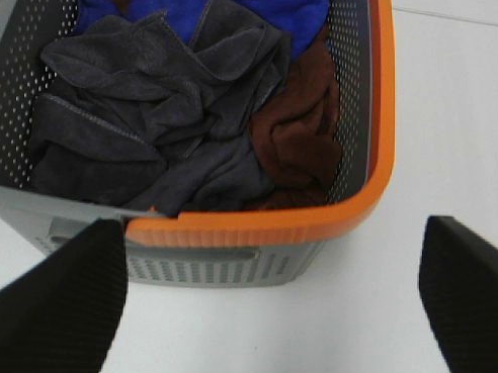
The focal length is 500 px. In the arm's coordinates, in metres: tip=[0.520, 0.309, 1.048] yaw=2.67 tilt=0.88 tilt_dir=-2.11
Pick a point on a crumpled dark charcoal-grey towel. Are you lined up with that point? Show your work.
Crumpled dark charcoal-grey towel: pixel (158, 109)
Spot straight below the gripper: (230, 361)
Offset right in the picture ≈ -0.068 m
Offset up in the picture ≈ 0.173 m
Picture right, in the arm's axes = (cos(yaw), sin(yaw)) = (cos(2.67), sin(2.67)) = (-0.891, 0.454)
Picture up, in the arm's axes = (-sin(yaw), cos(yaw)) = (-0.454, -0.891)
Move = offset right × picture right + offset up × picture up = -0.068 × (-0.891, 0.454) + 0.173 × (-0.454, -0.891) = (-0.018, -0.185) m
Goal = tip + move = (0.520, 0.309) + (-0.018, -0.185) = (0.502, 0.124) m
Length of the move = √((-0.018)² + (-0.185)²) = 0.186 m
Lined up (within 0.02 m)? 0.186 ≥ 0.02, so no
